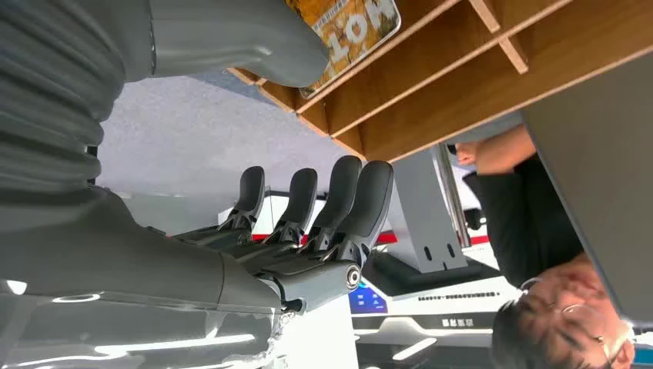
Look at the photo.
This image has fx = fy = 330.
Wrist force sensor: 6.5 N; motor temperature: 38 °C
Q1. Compute the depth of pixel [324, 29] in camera coordinates. In m, please. Leave out the unit.
A1. 0.142

Q2. Can you tell how far the spot seen at [350, 28] is from the camera, in m? Leave out the unit.
A2. 0.135

Q3. What's the depth to pixel [338, 34], in m? Leave out the unit.
A3. 0.139

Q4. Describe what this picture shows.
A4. An upside-down view shows a grey robot hand with black fingertips, wooden shelving with an orange printed item, and a person in glasses and a black top.

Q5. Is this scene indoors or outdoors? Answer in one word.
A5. Indoors

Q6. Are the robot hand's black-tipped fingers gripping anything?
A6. No, the black-tipped fingers do not appear to be gripping anything.

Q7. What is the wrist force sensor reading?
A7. 6.5 N

